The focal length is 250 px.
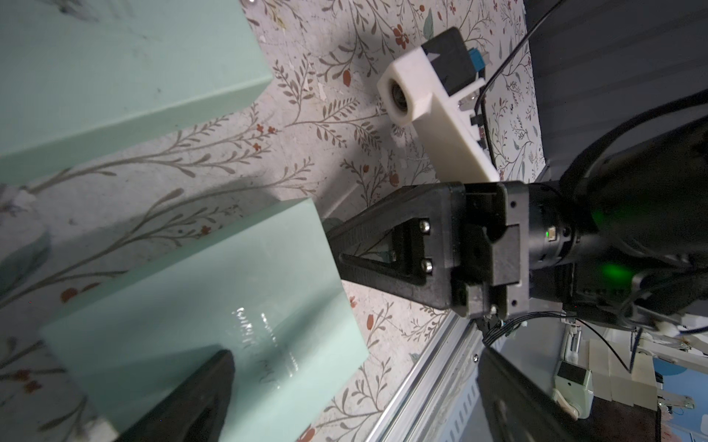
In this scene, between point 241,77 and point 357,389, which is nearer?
point 241,77

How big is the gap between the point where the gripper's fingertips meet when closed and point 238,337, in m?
0.045

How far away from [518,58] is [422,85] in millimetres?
400

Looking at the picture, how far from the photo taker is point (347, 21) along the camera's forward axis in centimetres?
17.6

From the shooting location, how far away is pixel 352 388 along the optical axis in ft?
0.593

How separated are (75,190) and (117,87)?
47 mm

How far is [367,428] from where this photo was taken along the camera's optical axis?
19.0cm

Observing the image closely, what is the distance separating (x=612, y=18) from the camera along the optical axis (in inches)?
15.19

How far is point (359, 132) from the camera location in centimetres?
18.5

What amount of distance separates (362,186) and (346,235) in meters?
0.062

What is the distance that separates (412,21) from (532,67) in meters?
0.358

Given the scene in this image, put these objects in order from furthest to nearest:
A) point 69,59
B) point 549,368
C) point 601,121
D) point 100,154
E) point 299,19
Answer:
point 549,368 → point 601,121 → point 299,19 → point 100,154 → point 69,59

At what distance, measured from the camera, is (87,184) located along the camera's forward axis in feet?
0.312

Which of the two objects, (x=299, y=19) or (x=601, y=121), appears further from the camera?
(x=601, y=121)

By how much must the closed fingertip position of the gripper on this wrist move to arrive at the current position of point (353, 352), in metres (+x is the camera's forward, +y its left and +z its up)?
(0.035, 0.000, -0.014)

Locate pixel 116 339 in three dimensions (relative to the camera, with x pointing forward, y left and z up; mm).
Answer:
(74, 71, -33)

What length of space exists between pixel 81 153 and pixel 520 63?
21.24 inches

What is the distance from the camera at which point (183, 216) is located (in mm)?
115

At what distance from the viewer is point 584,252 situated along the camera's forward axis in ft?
0.496

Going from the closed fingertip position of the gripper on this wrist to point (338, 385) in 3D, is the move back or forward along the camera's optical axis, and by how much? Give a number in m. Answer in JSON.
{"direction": "forward", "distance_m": 0.029}

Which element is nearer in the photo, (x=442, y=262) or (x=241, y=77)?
(x=241, y=77)

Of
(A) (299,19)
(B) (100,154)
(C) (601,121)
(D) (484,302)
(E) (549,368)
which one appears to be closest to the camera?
(B) (100,154)

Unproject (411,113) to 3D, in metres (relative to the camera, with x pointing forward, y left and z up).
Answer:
(0.134, -0.031, 0.054)

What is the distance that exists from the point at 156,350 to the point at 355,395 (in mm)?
146

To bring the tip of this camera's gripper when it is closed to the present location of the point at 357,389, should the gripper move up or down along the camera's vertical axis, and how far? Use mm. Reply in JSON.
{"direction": "down", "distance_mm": 66}

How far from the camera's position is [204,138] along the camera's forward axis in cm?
12.0

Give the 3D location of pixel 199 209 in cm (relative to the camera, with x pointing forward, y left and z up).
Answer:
(11.9, 7.4, 0.5)
